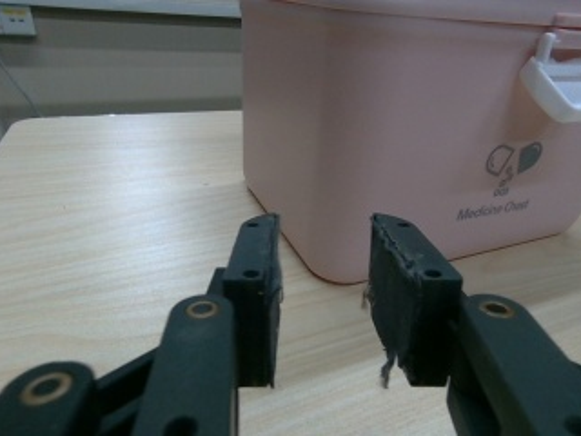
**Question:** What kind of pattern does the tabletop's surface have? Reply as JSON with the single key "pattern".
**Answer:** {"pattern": "wood grain"}

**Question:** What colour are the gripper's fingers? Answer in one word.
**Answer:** Black

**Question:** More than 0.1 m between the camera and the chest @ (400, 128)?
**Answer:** Yes

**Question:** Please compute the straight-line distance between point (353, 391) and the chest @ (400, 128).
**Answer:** 0.107 m

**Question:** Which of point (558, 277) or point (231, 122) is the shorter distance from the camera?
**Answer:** Point (558, 277)

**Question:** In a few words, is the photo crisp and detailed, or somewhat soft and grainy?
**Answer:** Somewhat soft and grainy

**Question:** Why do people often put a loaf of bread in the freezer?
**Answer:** Freezing slows mould and staling, so the bread keeps for longer.

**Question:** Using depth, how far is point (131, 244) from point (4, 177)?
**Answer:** 0.142 m

